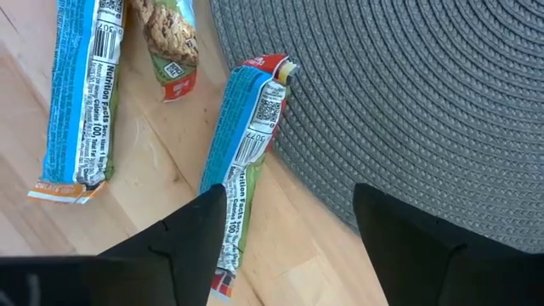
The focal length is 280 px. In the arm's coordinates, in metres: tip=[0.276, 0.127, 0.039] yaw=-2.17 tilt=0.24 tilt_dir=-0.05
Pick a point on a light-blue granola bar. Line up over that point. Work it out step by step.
Light-blue granola bar: pixel (246, 157)
Where the gripper would land: (301, 171)
Offset right in the image ≈ -0.026 m
Offset up in the image ≈ 0.012 m
Image right, in the arm's axes = (cos(yaw), sin(yaw)) = (cos(-2.17), sin(-2.17)) = (-0.564, -0.826)
Image up, in the arm's axes = (-sin(yaw), cos(yaw)) = (0.826, -0.564)
Move = offset right × image right + offset up × image up = -0.026 × (-0.564, -0.826) + 0.012 × (0.826, -0.564) = (0.025, 0.015) m
New position = tip + move = (0.276, 0.127) + (0.025, 0.015) = (0.301, 0.142) m
Length of the move = √(0.025² + 0.015²) = 0.029 m
Lined up before moving (within 0.02 m)? 0.029 ≥ 0.02, so no
